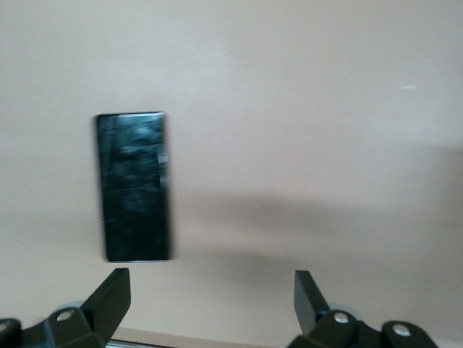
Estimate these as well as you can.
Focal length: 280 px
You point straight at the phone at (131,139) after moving 4 inches left and 3 inches up.
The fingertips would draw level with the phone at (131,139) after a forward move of 6 inches.
